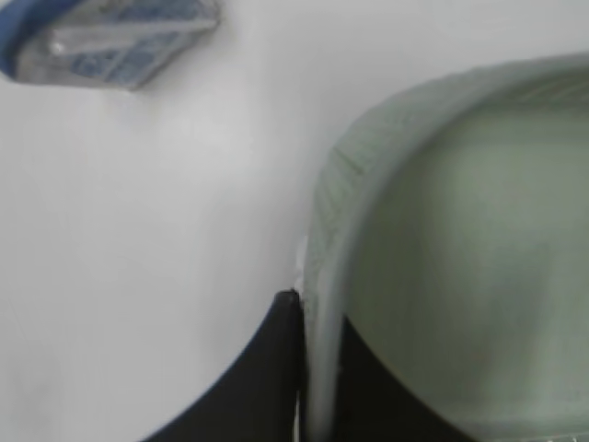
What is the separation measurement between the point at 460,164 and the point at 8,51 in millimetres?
157

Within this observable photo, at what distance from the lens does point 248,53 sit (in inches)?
8.88

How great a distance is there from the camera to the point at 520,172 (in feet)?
0.593

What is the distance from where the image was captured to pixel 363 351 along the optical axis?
0.088 metres

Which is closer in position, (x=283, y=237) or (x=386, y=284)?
(x=386, y=284)

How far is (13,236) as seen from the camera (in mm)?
240

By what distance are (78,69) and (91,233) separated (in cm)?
10.5

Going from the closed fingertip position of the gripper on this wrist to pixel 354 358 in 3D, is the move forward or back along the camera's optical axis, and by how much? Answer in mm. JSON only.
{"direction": "back", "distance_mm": 35}

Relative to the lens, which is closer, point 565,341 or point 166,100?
point 565,341

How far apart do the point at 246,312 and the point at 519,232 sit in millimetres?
146

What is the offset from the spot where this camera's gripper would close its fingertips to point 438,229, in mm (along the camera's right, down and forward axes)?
(54, -24, 59)

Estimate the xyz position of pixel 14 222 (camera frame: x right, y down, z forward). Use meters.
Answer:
(-0.148, 0.007, 0.239)

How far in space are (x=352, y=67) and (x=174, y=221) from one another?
0.122 meters

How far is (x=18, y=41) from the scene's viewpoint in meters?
0.132

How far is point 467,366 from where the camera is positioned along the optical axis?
18.7 centimetres

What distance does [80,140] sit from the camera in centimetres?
23.1

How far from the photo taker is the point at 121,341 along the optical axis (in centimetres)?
25.5

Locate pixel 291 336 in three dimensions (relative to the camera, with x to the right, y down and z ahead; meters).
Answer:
(-0.001, 0.027, 0.094)

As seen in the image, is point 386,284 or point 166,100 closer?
point 386,284

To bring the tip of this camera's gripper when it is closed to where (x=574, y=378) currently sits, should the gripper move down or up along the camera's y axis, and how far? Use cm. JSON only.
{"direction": "down", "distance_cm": 4.1}

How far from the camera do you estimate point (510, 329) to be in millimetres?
188

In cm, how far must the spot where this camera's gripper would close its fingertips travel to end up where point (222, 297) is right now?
13.9

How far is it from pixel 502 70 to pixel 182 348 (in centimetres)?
22.1

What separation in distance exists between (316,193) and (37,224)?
0.484ft

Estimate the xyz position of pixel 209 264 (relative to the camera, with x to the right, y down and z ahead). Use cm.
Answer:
(-4.8, 3.1, 24.7)
